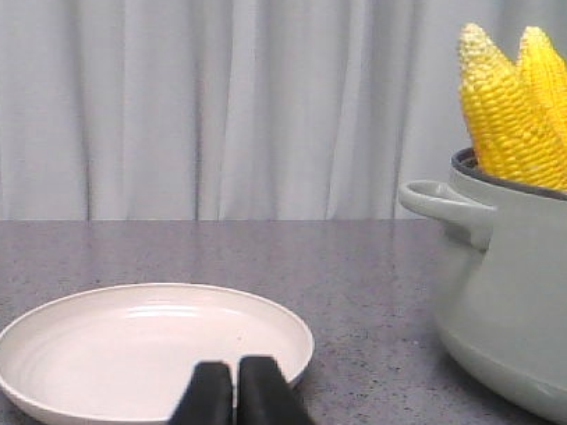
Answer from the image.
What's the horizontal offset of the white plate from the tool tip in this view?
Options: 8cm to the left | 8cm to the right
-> 8cm to the left
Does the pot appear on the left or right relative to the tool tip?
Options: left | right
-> right
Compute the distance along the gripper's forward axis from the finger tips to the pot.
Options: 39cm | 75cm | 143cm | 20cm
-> 20cm
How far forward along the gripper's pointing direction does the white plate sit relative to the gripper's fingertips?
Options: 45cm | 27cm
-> 27cm
